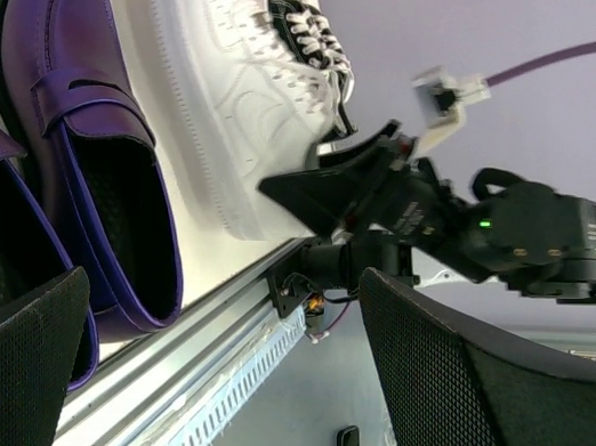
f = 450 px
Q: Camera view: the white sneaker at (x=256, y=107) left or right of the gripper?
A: From what I can see, right.
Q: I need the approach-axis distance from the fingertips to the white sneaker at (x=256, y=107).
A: The white sneaker at (x=256, y=107) is 23.5 centimeters ahead.
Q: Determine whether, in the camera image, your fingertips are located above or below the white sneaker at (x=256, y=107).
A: In the camera image, the fingertips are below the white sneaker at (x=256, y=107).
